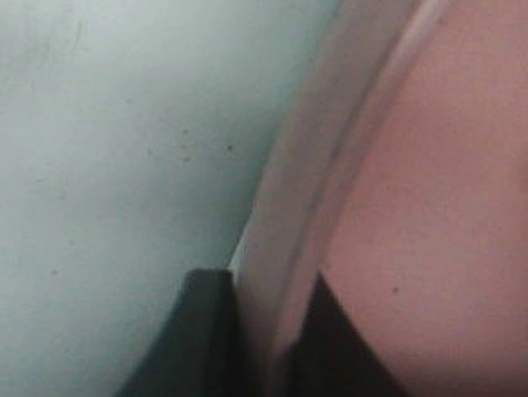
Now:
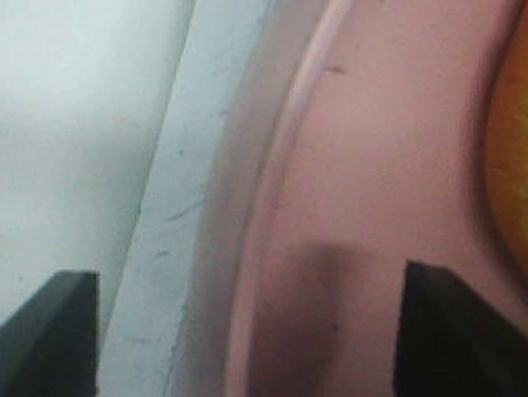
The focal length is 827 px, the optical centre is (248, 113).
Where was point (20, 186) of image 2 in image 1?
[199, 46]
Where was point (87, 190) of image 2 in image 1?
[253, 59]
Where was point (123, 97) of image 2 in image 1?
out of view
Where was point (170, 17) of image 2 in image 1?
out of view
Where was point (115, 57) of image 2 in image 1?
out of view
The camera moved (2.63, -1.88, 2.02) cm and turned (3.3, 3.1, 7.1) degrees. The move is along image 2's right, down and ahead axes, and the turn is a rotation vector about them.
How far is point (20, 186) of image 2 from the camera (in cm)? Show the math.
Same point in image 1: (199, 46)
Lens distortion: small
Corrected for the turn = (199, 46) rotated by (-3.3, -3.1, -7.1) degrees = (149, 103)
Disparity in x = 149 − 20 = 129 px
Pixels from centre = 149 − 248 = -99 px
Depth = (focal length × move right − pixels from centre × move ahead) / disparity = (827 × 2.63 − (-99) × 2.02) / 129 = (2175.01 − (-199.98)) / 129 = 2374.99 / 129 = 18.4 cm
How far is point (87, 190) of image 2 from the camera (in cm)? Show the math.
Same point in image 1: (253, 59)
Lens distortion: small
Corrected for the turn = (253, 59) rotated by (-3.3, -3.1, -7.1) degrees = (205, 109)
Disparity in x = 205 − 87 = 118 px
Pixels from centre = 205 − 248 = -43 px
Depth = (focal length × move right − pixels from centre × move ahead) / disparity = (827 × 2.63 − (-43) × 2.02) / 118 = (2175.01 − (-86.86)) / 118 = 2261.87 / 118 = 19.2 cm
